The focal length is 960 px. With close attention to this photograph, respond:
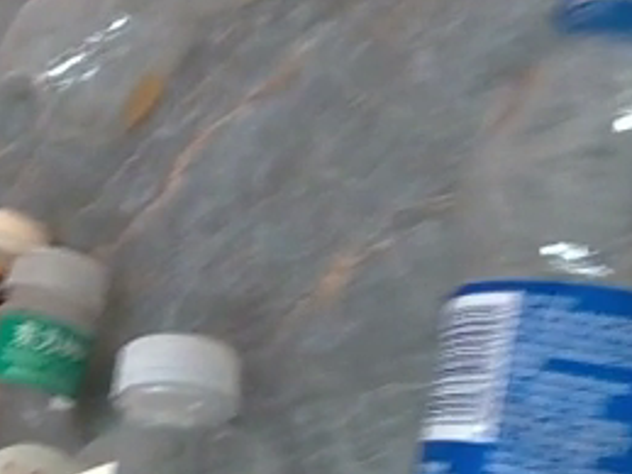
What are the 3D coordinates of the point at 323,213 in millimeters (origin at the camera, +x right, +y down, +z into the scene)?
(2, -8, 339)

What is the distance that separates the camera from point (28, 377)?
1.163 feet

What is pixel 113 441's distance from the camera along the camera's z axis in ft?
0.982

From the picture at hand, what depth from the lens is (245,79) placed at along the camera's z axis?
398 millimetres

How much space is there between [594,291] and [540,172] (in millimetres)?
40

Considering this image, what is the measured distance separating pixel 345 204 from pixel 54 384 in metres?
0.132

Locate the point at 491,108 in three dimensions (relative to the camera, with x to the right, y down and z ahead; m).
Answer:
(0.054, -0.040, 0.306)

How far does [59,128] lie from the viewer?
1.625ft

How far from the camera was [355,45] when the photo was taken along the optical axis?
0.359 m

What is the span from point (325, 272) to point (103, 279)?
0.363ft

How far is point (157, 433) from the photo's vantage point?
0.303 metres

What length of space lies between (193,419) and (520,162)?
0.134 meters

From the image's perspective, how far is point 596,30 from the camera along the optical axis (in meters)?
0.243

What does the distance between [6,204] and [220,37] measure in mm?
168

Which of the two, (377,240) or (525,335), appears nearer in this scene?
(525,335)

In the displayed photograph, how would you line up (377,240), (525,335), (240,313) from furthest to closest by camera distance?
(240,313)
(377,240)
(525,335)

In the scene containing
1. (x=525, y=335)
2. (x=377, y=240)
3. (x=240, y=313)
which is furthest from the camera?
(x=240, y=313)

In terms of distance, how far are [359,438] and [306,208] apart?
0.090 metres

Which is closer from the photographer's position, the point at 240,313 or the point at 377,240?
the point at 377,240

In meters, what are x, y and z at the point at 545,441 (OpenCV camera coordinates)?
(0.045, 0.040, 0.197)

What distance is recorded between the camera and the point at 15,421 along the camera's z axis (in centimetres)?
35.0

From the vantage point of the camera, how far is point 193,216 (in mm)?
388
